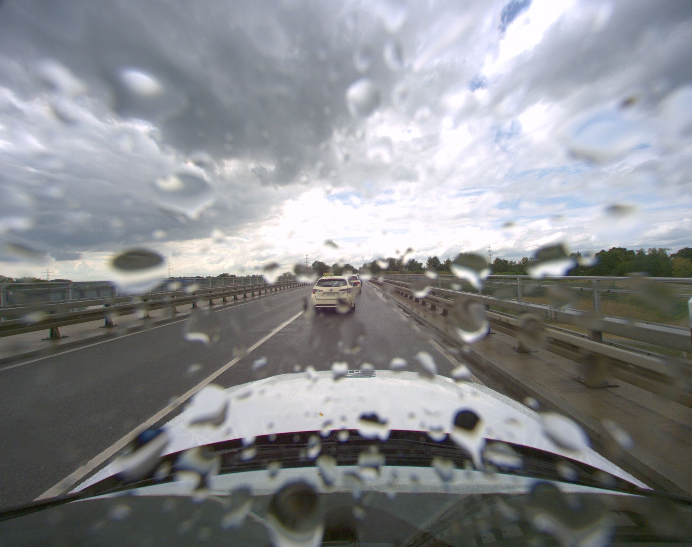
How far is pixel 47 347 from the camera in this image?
5.52 m

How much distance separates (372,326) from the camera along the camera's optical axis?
23.7 ft

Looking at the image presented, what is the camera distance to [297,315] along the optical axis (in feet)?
31.9

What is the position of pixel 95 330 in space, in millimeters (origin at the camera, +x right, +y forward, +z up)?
(-6936, 7023, -1556)

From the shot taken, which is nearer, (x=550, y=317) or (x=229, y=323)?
(x=550, y=317)

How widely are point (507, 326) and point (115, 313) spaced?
9951 millimetres

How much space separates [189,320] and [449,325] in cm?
838

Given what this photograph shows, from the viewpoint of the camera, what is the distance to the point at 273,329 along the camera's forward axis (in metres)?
7.13

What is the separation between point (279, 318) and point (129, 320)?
4876mm

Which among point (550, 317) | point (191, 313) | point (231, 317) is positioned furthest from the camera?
point (191, 313)

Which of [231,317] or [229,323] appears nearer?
[229,323]

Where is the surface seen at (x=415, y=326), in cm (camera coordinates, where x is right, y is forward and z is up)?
(181, 721, -150)

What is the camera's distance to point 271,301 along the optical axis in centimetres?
1477

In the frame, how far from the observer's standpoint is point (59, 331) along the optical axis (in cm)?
713

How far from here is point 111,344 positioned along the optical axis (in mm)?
5846

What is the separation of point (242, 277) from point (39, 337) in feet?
58.2

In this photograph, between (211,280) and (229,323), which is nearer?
(229,323)

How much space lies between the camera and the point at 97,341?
625 cm

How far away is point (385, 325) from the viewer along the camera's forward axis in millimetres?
7306

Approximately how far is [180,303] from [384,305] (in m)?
8.49

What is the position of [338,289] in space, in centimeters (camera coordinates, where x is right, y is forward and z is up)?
(-47, 973, -66)

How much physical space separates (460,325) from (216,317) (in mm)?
8242

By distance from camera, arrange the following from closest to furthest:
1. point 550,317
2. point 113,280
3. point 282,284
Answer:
point 550,317, point 113,280, point 282,284
